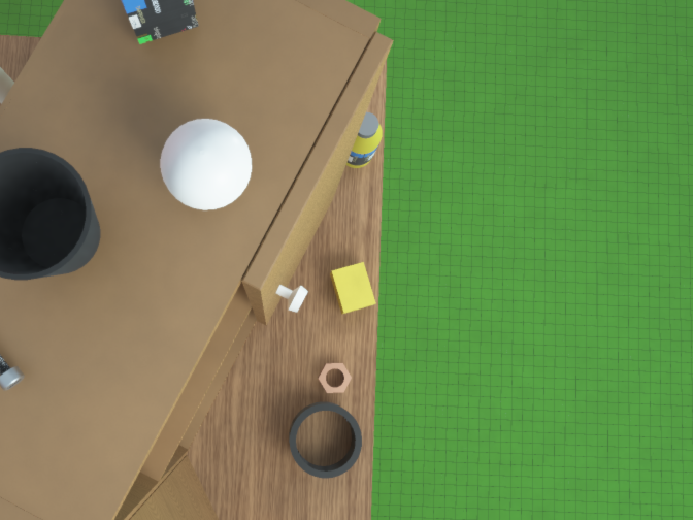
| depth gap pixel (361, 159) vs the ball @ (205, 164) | 59 cm |
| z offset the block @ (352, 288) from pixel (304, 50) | 51 cm |
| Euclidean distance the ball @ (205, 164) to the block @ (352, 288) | 59 cm |
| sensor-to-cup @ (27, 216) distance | 50 cm |
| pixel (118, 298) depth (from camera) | 50 cm |
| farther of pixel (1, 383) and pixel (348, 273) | Pixel (348, 273) |
